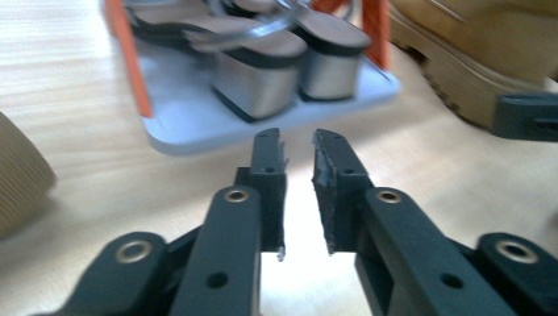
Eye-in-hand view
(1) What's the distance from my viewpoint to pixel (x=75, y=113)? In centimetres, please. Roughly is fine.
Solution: about 20 centimetres
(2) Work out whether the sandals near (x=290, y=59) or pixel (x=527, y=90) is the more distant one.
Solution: pixel (x=527, y=90)
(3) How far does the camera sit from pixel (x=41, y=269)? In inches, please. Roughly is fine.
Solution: about 5 inches
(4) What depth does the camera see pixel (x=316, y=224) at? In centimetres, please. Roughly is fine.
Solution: about 18 centimetres
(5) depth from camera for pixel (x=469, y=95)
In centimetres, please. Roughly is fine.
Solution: about 27 centimetres
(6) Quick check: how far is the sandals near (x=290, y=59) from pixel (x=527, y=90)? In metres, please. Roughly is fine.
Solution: about 0.23 metres
